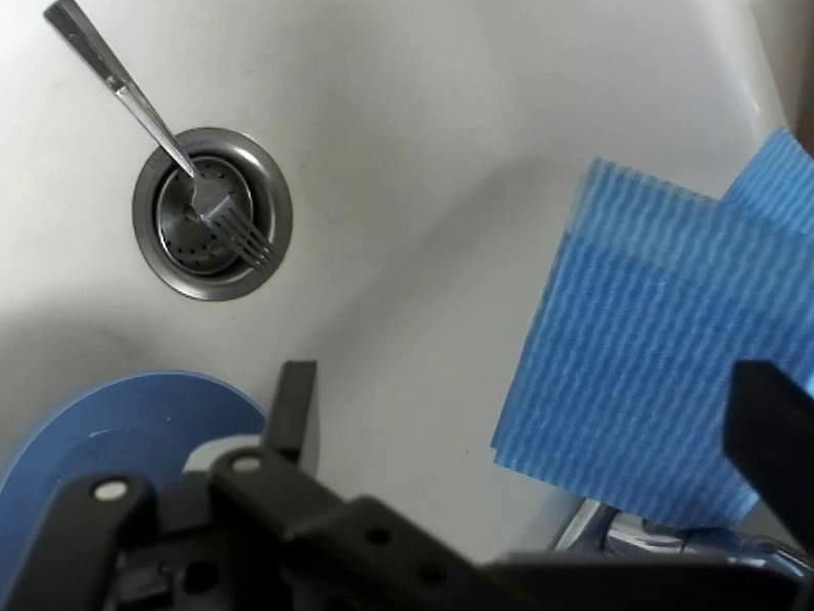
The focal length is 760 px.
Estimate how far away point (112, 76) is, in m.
0.449
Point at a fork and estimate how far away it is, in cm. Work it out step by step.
Location: (218, 212)
Edges: (51, 4), (267, 270)
Apparent size = sqrt((267 - 51)^2 + (270 - 4)^2) = 343 px
Physical size: about 20.5 cm
Depth = focal length * physical size / apparent size = 760 * 20.5 / 343 = 45.4 cm
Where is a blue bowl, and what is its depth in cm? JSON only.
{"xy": [131, 427], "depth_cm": 46.0}
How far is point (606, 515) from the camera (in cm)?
42.1
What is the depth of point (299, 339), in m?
0.539
